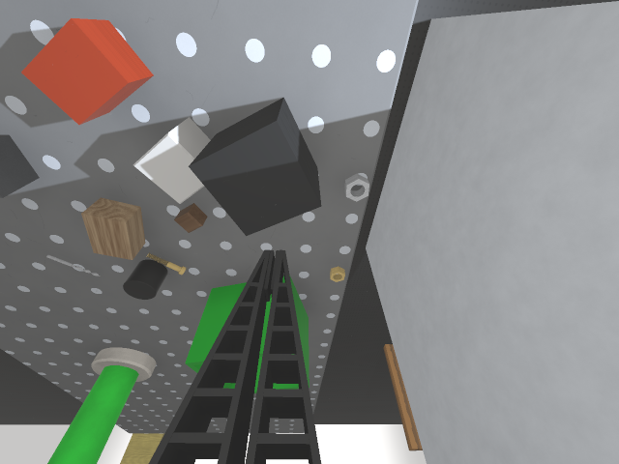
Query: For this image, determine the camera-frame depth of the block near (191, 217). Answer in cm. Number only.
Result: 21.6
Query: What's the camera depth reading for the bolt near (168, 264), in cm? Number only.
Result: 26.8
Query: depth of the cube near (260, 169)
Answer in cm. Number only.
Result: 14.5
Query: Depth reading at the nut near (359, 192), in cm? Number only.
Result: 21.8
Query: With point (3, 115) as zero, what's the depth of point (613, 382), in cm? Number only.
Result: 13.7
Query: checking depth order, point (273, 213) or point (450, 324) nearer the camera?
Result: point (273, 213)
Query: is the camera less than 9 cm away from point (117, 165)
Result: No
